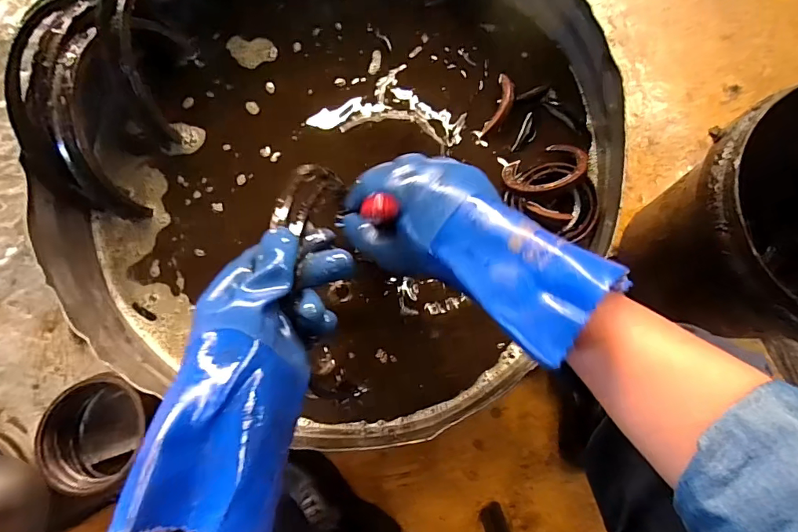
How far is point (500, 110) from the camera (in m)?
0.502
